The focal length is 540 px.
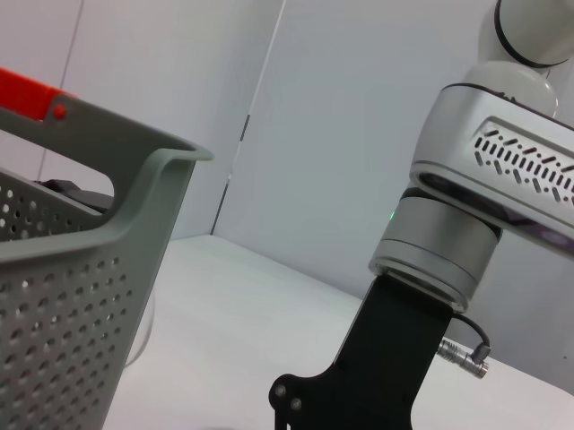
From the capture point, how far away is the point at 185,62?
66.4 centimetres

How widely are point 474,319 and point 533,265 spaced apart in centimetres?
11.0

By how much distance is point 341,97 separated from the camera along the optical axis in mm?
815

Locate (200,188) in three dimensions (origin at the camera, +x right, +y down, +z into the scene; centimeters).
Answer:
(-11.8, -4.3, 80.0)

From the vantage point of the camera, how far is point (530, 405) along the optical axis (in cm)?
62.1

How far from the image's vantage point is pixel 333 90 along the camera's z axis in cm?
81.8

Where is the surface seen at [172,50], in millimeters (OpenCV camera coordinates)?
(-125, -194, 635)

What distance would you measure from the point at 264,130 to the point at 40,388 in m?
0.666

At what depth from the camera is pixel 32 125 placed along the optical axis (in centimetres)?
34.4

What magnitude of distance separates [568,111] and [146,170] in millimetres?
686

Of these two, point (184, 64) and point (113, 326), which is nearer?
point (113, 326)

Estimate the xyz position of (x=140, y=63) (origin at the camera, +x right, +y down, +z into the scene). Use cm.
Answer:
(-15.1, -16.7, 59.2)

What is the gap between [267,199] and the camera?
0.859m

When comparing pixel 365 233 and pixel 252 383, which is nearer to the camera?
pixel 252 383

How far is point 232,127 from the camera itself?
32.61 inches

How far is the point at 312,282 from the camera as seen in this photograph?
804mm

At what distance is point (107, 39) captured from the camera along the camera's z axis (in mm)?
538

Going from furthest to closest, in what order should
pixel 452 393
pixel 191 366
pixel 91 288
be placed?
pixel 452 393 → pixel 191 366 → pixel 91 288

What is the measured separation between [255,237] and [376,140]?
0.242 meters

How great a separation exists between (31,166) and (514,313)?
644mm

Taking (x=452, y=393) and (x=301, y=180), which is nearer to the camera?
(x=452, y=393)

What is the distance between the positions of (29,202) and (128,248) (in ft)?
0.464

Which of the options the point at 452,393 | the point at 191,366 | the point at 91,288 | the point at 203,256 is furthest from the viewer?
the point at 203,256
